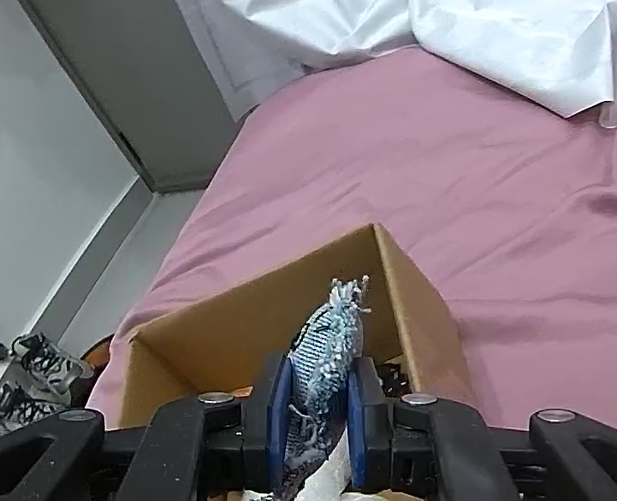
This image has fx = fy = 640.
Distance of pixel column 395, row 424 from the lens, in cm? Around 10.3 cm
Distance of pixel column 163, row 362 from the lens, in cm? Around 35.2 cm
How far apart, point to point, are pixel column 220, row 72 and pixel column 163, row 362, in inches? Around 24.1 in
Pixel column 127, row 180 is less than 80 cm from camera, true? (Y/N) N
